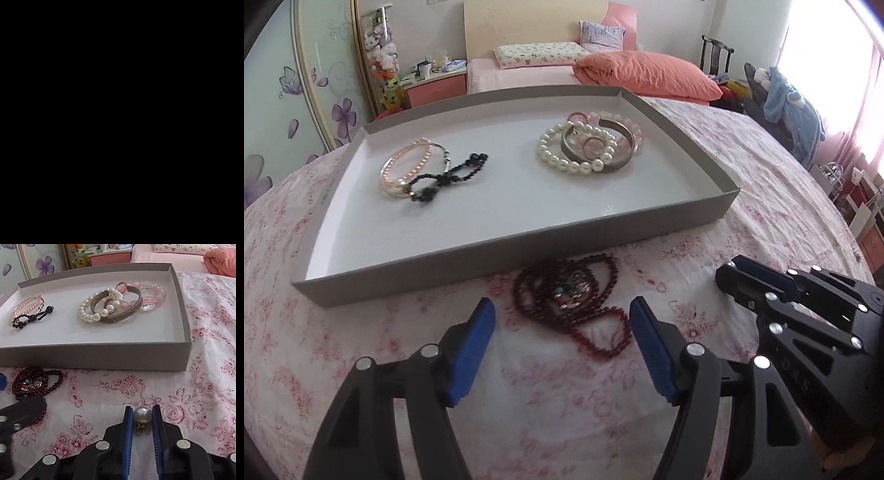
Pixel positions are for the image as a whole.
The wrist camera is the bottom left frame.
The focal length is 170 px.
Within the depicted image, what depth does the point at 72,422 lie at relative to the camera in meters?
0.131

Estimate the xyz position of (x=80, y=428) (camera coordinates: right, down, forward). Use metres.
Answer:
(-0.030, 0.051, 0.126)

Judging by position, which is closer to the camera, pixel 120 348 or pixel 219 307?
pixel 120 348

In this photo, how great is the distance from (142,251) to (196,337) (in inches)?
64.16

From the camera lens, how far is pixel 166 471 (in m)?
0.060

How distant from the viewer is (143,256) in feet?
4.315

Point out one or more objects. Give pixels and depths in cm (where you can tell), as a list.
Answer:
- large pearl earring (142, 414): 11.6 cm
- dark red bead necklace (36, 382)
- grey tray (75, 361): 15.3 cm

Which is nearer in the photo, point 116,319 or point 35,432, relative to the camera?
point 35,432

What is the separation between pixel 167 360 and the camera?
0.136 metres

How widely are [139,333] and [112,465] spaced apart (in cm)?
14.3

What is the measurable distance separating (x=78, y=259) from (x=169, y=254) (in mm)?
1064

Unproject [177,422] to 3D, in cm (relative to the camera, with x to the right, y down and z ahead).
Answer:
(4.3, 4.5, 11.7)

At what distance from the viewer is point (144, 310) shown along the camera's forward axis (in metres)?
0.212

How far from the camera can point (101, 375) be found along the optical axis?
15.7cm

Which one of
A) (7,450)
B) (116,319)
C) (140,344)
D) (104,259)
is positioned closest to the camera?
(7,450)

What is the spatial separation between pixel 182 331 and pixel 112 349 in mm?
78

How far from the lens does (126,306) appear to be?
206 millimetres

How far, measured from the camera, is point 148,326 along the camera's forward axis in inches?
7.53
